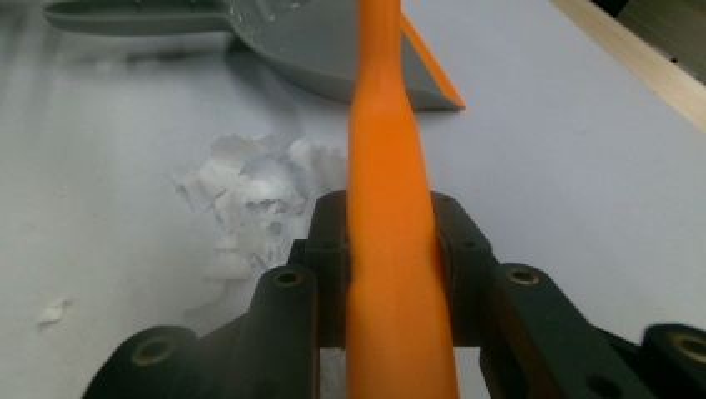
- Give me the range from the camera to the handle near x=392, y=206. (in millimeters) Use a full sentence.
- Seen from the camera, the handle near x=392, y=206 lies at a depth of 80 millimeters.
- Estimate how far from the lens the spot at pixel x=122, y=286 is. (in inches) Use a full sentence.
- The spot at pixel x=122, y=286 lies at roughly 6.2 inches from the camera.
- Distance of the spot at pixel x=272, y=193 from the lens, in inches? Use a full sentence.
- The spot at pixel x=272, y=193 appears at a camera distance of 7.5 inches.
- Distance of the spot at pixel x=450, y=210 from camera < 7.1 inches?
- Yes
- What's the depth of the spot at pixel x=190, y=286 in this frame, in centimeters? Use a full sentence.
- Seen from the camera, the spot at pixel x=190, y=286 lies at a depth of 15.9 centimeters.
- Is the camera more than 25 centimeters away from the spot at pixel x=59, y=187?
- No
